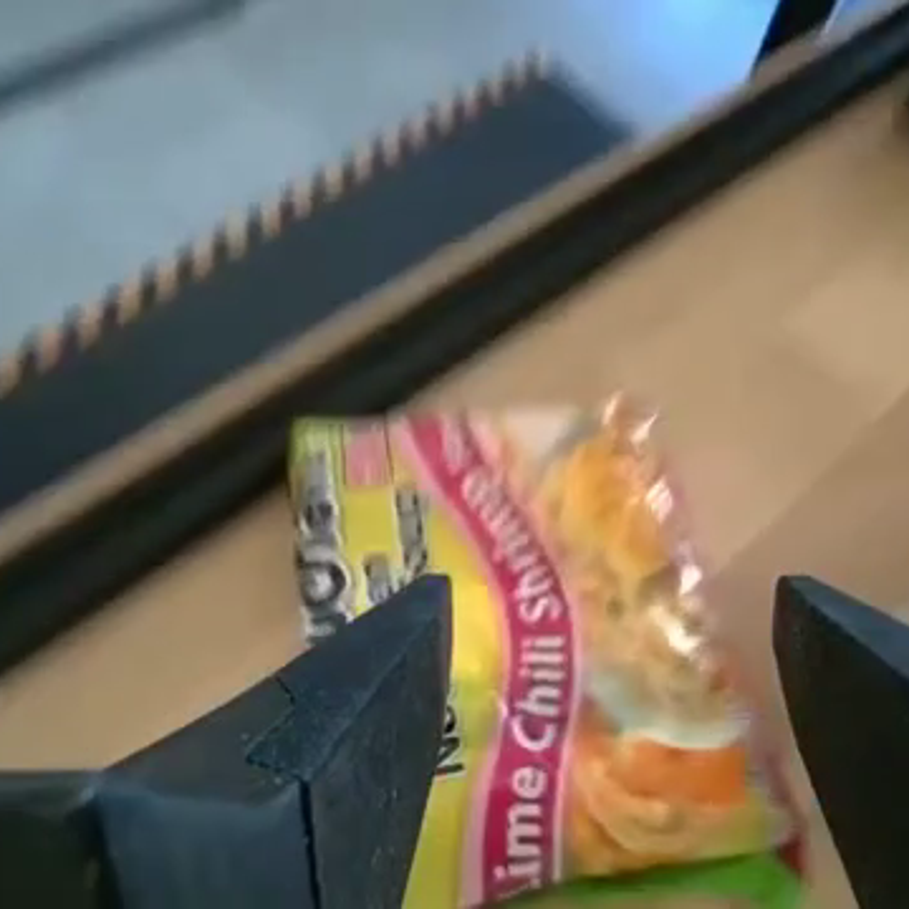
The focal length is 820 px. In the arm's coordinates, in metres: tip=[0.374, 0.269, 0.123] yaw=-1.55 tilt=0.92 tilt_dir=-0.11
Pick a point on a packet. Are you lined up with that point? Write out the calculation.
Packet: at (604, 778)
Spot straight below the gripper: (522, 748)
Gap right in the image ≈ 0.018 m
Gap up in the image ≈ -0.006 m
Image right, in the arm's axes = (cos(yaw), sin(yaw)) = (cos(-1.55), sin(-1.55)) = (0.021, -1.000)
Image up, in the arm's axes = (-sin(yaw), cos(yaw)) = (1.000, 0.021)
Move = gap right × image right + gap up × image up = 0.018 × (0.021, -1.000) + (-0.006) × (1.000, 0.021) = (-0.006, -0.018) m
Goal = tip + move = (0.374, 0.269) + (-0.006, -0.018) = (0.368, 0.251) m
Distance to move = √((-0.006)² + (-0.018)²) = 0.019 m
Lined up (within 0.02 m)? 0.019 < 0.02, so yes
